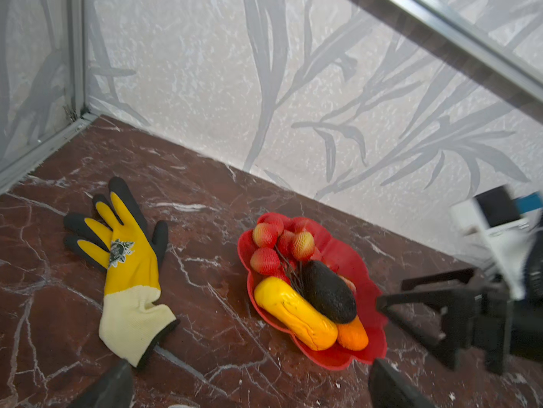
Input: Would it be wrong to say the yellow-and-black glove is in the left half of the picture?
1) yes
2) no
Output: 2) no
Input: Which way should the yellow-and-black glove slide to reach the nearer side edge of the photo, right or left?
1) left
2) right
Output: 1) left
